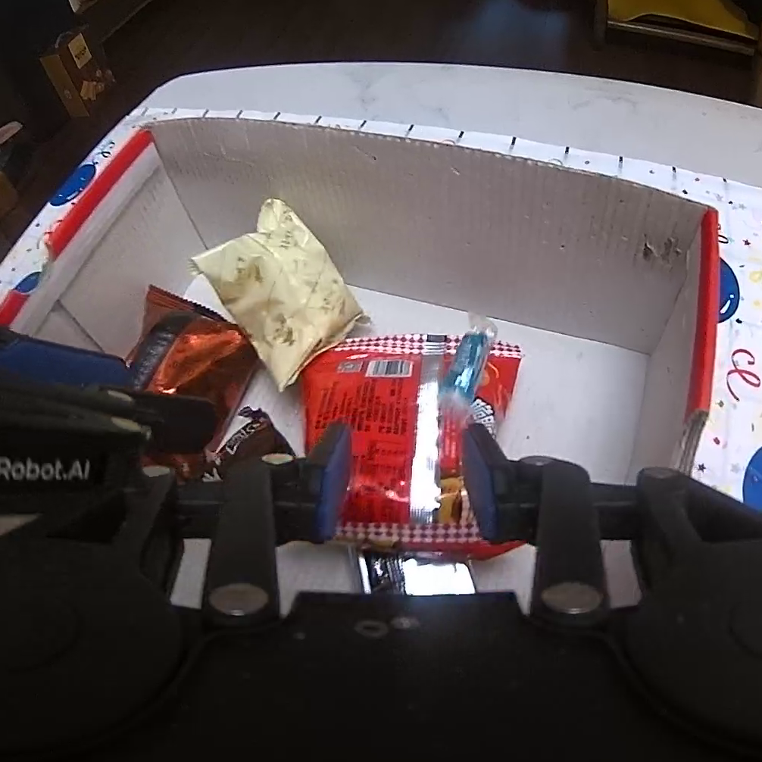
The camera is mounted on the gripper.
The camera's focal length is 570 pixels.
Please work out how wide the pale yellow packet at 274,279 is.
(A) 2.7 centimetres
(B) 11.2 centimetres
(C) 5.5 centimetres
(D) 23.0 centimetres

(C)

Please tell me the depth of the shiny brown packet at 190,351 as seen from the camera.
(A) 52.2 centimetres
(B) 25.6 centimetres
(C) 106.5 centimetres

(B)

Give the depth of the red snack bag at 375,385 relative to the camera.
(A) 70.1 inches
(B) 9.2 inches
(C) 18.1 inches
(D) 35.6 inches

(B)

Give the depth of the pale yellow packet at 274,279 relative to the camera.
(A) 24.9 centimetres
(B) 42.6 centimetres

(A)

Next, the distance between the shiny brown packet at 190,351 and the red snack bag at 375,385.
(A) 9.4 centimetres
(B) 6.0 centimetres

(A)

